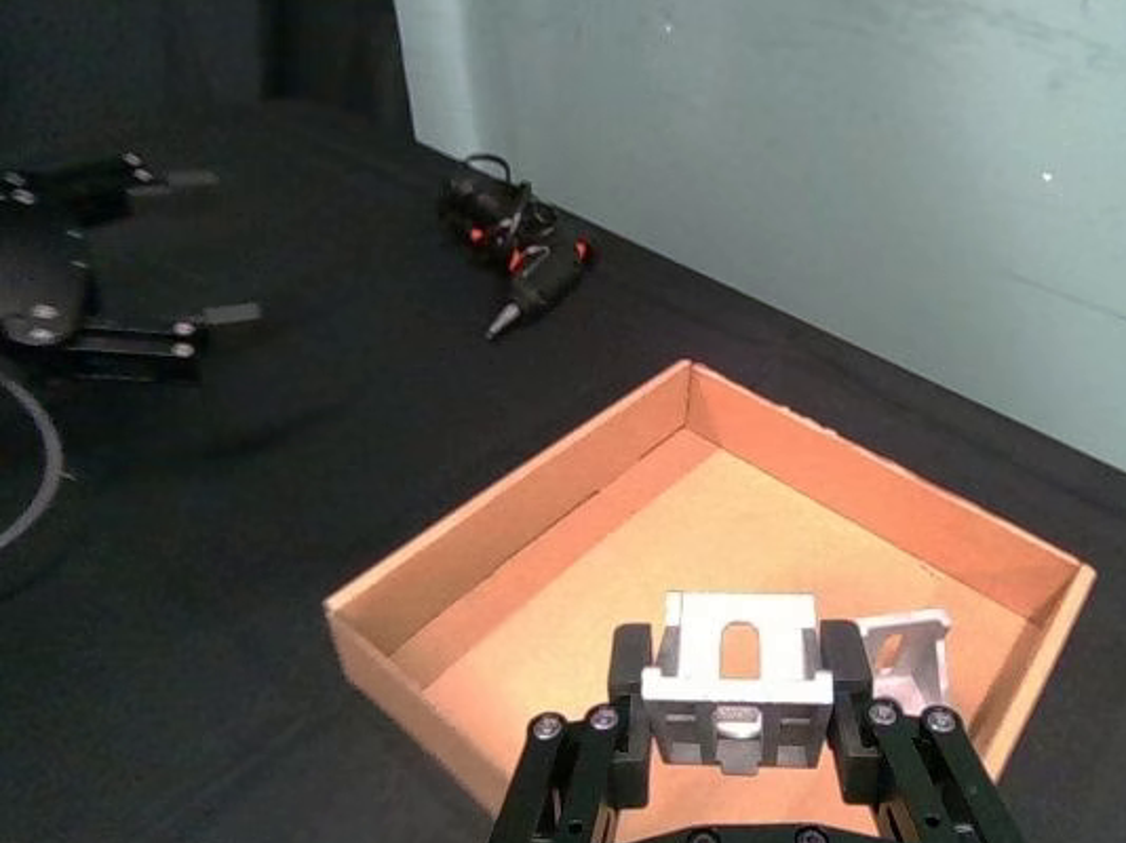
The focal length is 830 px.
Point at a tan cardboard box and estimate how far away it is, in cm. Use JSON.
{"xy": [696, 485], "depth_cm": 39.4}
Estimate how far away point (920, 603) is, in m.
0.347
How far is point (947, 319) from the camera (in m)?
0.768
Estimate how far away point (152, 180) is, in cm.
34.0
